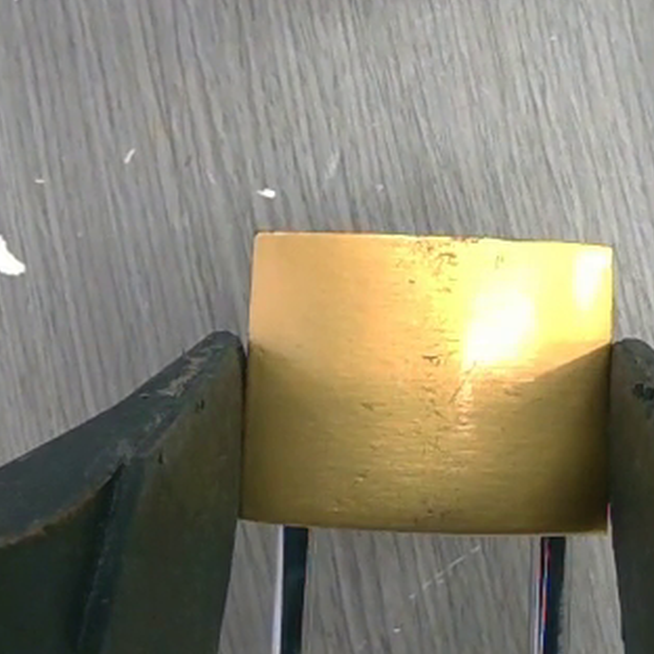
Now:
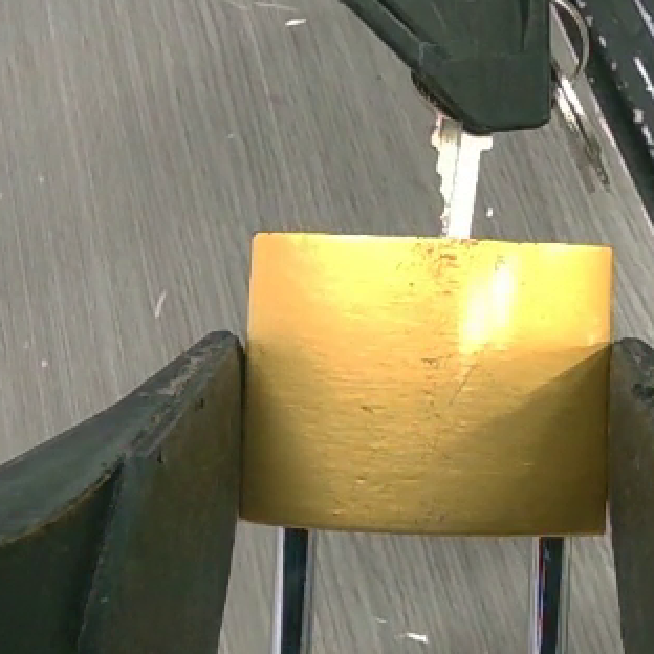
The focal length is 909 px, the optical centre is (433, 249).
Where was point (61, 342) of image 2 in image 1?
out of view
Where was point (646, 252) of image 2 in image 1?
out of view
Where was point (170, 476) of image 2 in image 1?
on the gripper
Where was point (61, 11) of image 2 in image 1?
out of view
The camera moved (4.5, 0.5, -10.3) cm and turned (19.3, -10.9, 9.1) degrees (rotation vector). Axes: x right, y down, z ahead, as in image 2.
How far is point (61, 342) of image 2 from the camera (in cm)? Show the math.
In image 1: out of view, so can't triangulate
Estimated depth ≈ 34.0 cm
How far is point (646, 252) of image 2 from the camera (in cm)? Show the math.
In image 1: out of view, so can't triangulate
Estimated depth ≈ 29.9 cm
